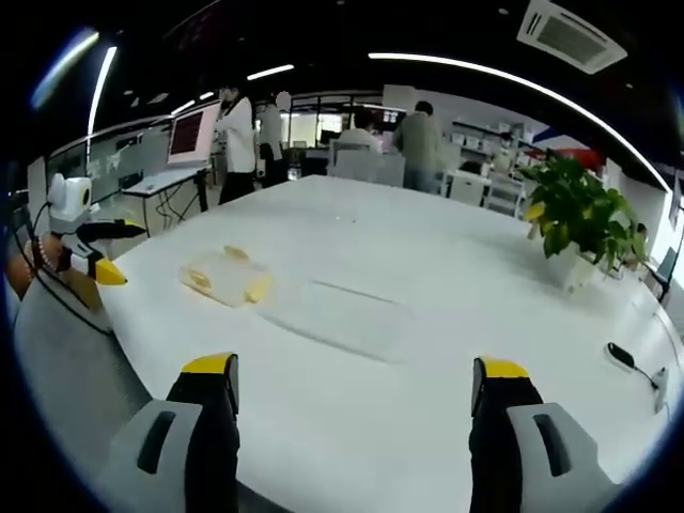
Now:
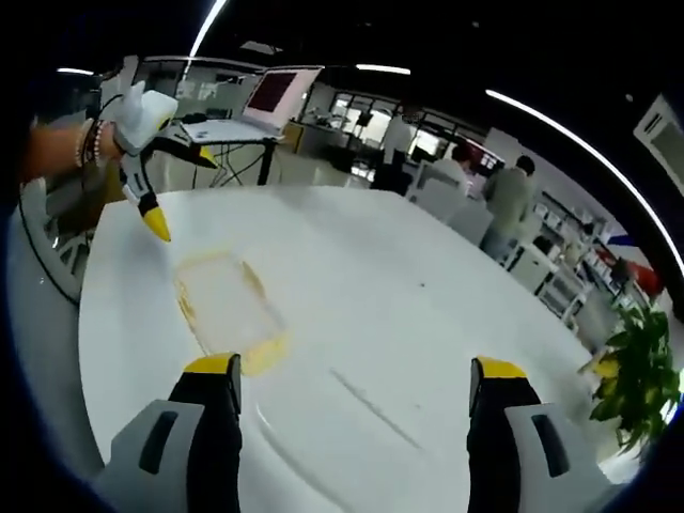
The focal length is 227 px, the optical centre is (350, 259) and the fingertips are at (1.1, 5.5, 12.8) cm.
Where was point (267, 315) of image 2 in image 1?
[255, 270]
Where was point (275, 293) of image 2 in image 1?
[255, 257]
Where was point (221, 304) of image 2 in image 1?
[222, 275]
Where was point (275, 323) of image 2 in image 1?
[262, 271]
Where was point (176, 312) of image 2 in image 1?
[192, 293]
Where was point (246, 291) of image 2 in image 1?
[235, 263]
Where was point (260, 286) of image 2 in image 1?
[244, 256]
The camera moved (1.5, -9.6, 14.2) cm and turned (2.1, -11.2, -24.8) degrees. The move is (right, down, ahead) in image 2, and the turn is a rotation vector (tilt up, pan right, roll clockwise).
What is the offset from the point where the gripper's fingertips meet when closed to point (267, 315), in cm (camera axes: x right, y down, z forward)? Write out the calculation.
Match in image 1: (255, 270)
Lens distortion: too large to triangulate
Estimated depth ≈ 26.9 cm
Right of the camera ≈ -10.6 cm
Down from the camera ≈ 7.1 cm
From the fingertips = (right, down, depth) - fingertips = (-10.6, 7.1, 26.9) - (1.1, 5.5, 12.8) = (-11.7, 1.6, 14.1) cm
Between the fingers? no
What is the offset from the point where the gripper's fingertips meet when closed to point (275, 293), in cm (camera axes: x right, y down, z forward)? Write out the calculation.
Match in image 1: (255, 257)
Lens distortion: too large to triangulate
Estimated depth ≈ 30.5 cm
Right of the camera ≈ -10.7 cm
Down from the camera ≈ 4.7 cm
From the fingertips = (right, down, depth) - fingertips = (-10.7, 4.7, 30.5) - (1.1, 5.5, 12.8) = (-11.8, -0.8, 17.7) cm
Between the fingers? no
